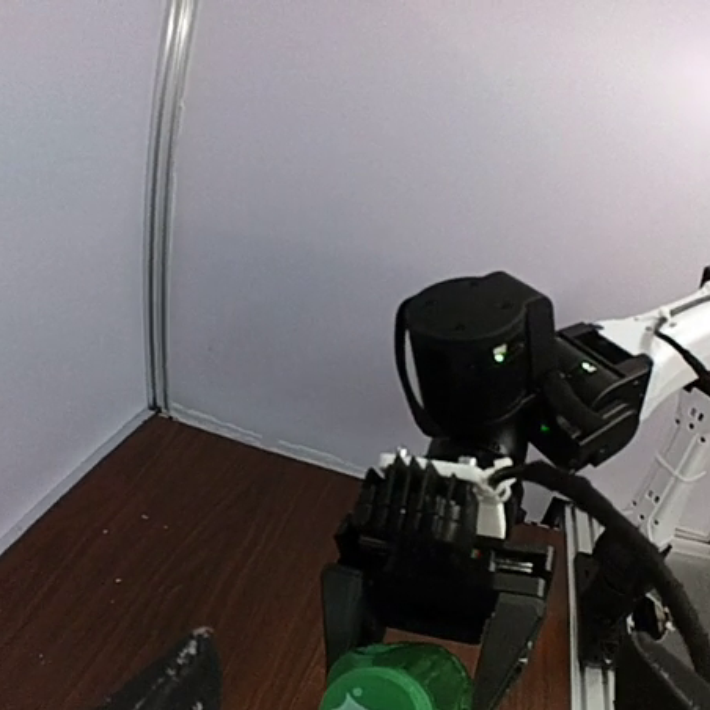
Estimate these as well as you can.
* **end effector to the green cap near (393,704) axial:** 0.7 inches.
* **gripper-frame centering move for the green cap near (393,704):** Left 0.3 inches, down 1.8 inches.
